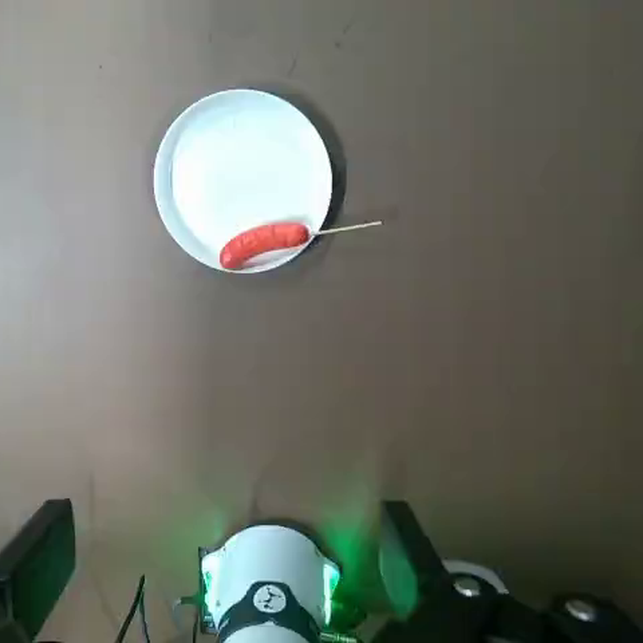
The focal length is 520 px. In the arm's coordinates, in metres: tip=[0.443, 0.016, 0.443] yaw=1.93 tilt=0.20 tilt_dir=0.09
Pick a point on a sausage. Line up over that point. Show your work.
Sausage: pixel (271, 237)
Going straight down, the gripper lands at: (273, 252)
Offset right in the picture ≈ -0.003 m
Offset up in the picture ≈ 0.018 m
Picture right, in the arm's axes = (cos(yaw), sin(yaw)) = (cos(1.93), sin(1.93)) = (-0.352, 0.936)
Picture up, in the arm's axes = (-sin(yaw), cos(yaw)) = (-0.936, -0.352)
Move = offset right × picture right + offset up × picture up = -0.003 × (-0.352, 0.936) + 0.018 × (-0.936, -0.352) = (-0.016, -0.009) m
New position = tip + move = (0.443, 0.016) + (-0.016, -0.009) = (0.427, 0.007) m
Distance to move = √((-0.016)² + (-0.009)²) = 0.018 m
Lined up to begin with (within 0.02 m)? 0.018 < 0.02, so yes
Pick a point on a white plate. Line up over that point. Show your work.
White plate: pixel (244, 164)
Going straight down, the gripper lands at: (273, 252)
Offset right in the picture ≈ -0.031 m
Offset up in the picture ≈ 0.092 m
Picture right, in the arm's axes = (cos(yaw), sin(yaw)) = (cos(1.93), sin(1.93)) = (-0.352, 0.936)
Picture up, in the arm's axes = (-sin(yaw), cos(yaw)) = (-0.936, -0.352)
Move = offset right × picture right + offset up × picture up = -0.031 × (-0.352, 0.936) + 0.092 × (-0.936, -0.352) = (-0.075, -0.061) m
New position = tip + move = (0.443, 0.016) + (-0.075, -0.061) = (0.368, -0.045) m
Distance to move = √((-0.075)² + (-0.061)²) = 0.097 m
Lined up to begin with (within 0.02 m)? 0.097 ≥ 0.02, so no
